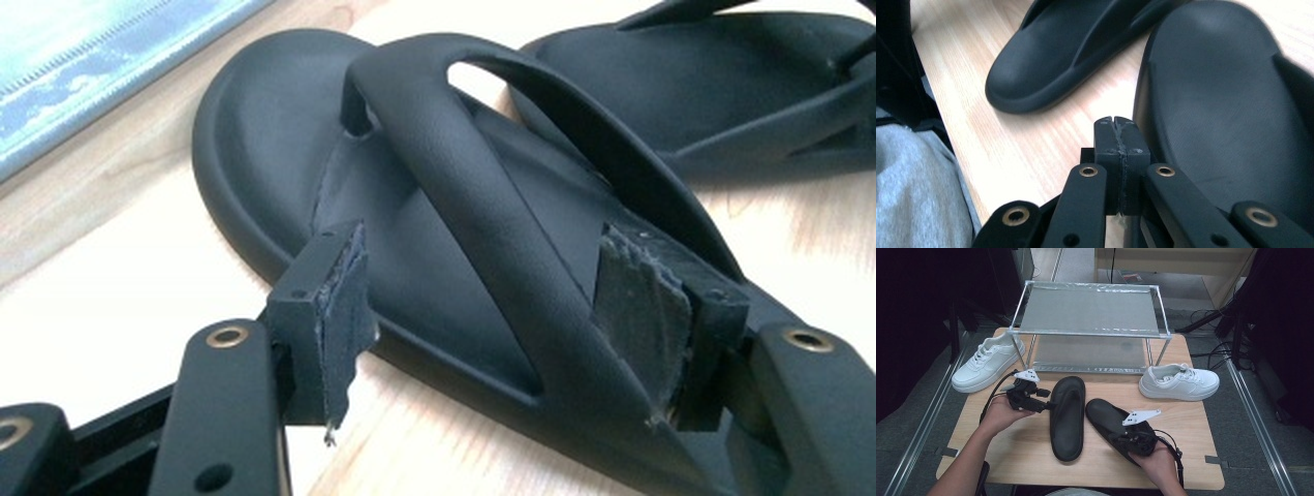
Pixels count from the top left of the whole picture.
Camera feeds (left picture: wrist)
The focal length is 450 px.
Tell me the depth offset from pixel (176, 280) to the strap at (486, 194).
about -2.3 cm

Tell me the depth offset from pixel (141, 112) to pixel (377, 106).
about -3.7 cm

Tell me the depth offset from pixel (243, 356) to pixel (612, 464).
about 7.8 cm

